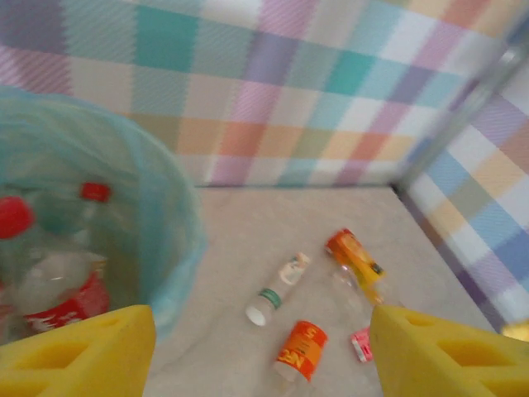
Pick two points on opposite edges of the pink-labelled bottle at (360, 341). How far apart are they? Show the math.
Real span ~ 5.2 cm
Endpoints: (359, 330), (363, 362)
Span in pixels = sqrt((363 - 359)**2 + (362 - 330)**2) = 32 px
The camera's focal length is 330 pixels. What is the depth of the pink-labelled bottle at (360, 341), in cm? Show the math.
Depth = focal length * real span / span in pixels = 330 * 5.2 / 32 = 53.6 cm
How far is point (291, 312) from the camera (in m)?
0.583
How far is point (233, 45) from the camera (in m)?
0.519
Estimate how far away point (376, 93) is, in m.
0.695
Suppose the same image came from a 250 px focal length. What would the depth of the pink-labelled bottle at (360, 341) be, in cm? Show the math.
Depth = focal length * real span / span in pixels = 250 * 5.2 / 32 = 40.6 cm
